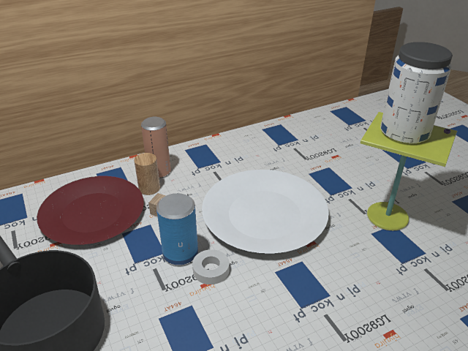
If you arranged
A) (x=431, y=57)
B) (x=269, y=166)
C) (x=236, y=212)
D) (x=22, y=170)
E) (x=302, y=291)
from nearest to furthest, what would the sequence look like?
(x=431, y=57)
(x=302, y=291)
(x=236, y=212)
(x=269, y=166)
(x=22, y=170)

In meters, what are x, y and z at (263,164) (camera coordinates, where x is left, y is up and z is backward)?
(-0.070, 0.027, -1.085)

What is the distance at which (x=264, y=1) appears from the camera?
4.473ft

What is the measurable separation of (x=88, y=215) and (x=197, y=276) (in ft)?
0.943

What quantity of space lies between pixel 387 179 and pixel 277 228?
12.13 inches

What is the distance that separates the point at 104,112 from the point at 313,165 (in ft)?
2.080

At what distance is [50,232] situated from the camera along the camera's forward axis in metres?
0.882

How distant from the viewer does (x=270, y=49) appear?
1468 mm

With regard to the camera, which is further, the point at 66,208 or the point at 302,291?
the point at 66,208

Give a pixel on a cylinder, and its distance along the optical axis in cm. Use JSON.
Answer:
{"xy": [147, 173], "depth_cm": 95.8}

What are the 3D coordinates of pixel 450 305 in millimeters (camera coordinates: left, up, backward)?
(-360, -216, -765)

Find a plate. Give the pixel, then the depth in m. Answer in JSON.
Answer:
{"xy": [90, 210], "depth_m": 0.948}

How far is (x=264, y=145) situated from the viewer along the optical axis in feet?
3.774

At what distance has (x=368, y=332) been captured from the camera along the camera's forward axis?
28.49 inches

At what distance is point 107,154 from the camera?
1409 mm

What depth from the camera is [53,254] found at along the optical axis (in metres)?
0.735

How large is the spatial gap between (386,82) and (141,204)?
241.6 cm

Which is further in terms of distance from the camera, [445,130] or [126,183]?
[126,183]

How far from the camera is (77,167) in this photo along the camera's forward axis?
1384mm
